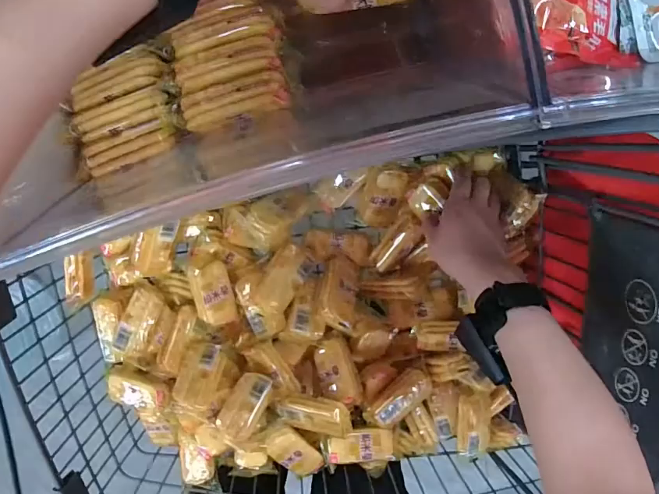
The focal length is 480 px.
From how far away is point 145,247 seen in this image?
0.469 metres

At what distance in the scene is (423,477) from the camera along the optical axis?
960 mm

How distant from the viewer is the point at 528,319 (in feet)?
1.096

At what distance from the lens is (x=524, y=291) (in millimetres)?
346
